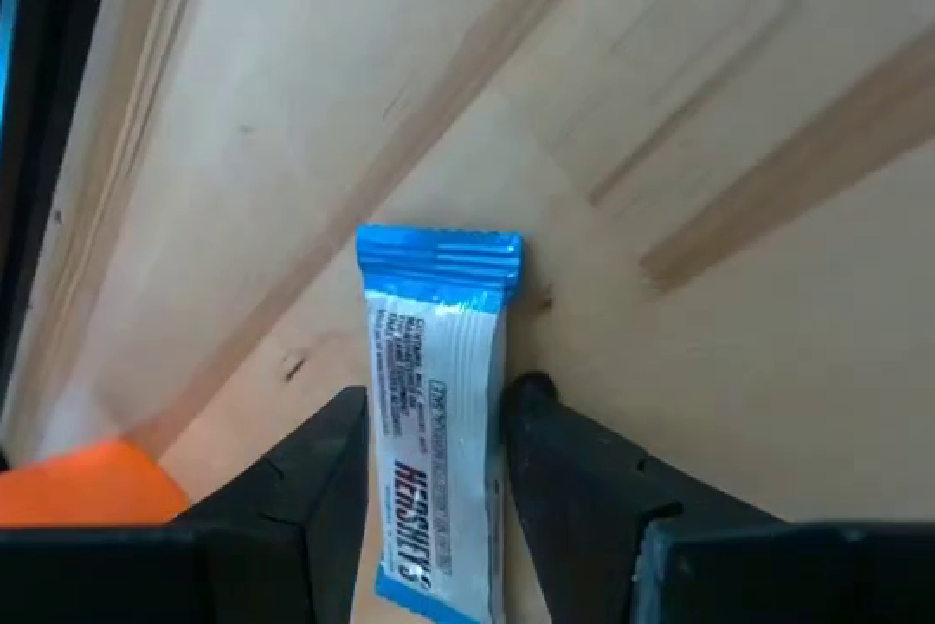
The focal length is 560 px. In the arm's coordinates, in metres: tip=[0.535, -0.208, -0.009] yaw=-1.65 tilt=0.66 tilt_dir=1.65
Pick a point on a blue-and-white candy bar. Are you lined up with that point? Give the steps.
Blue-and-white candy bar: at (433, 416)
Where the gripper would land if lowered vertically: (448, 409)
Error right in the picture ≈ 0.005 m, ignoring height (the point only appears left of the landing spot because of the viewpoint)
Error up in the picture ≈ 0.007 m
Picture right, in the arm's axes = (cos(yaw), sin(yaw)) = (cos(-1.65), sin(-1.65)) = (-0.079, -0.997)
Picture up, in the arm's axes = (-sin(yaw), cos(yaw)) = (0.997, -0.079)
Move = error right * picture right + error up * picture up = 0.005 * (-0.079, -0.997) + 0.007 * (0.997, -0.079) = (0.007, -0.006) m
Target = tip + move = (0.535, -0.208) + (0.007, -0.006) = (0.542, -0.214) m
Distance to move = sqrt(0.007^2 + (-0.006)^2) = 0.009 m
Lined up (within 0.02 m)? 0.009 < 0.02, so yes
